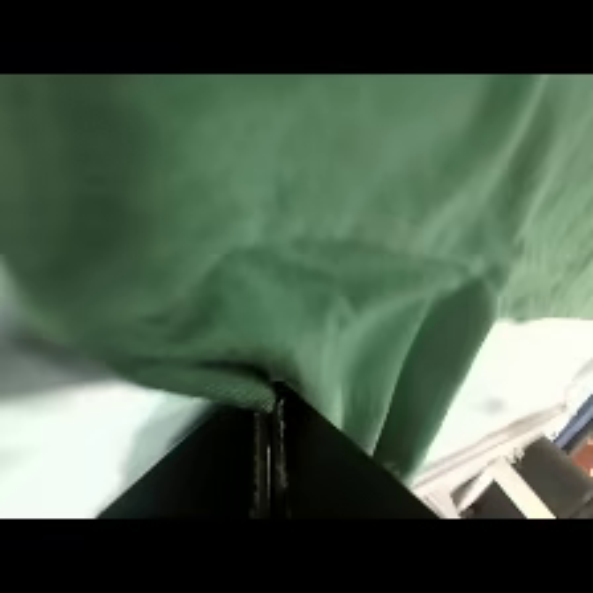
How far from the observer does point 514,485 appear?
1.885 feet

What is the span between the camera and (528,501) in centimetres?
56.5
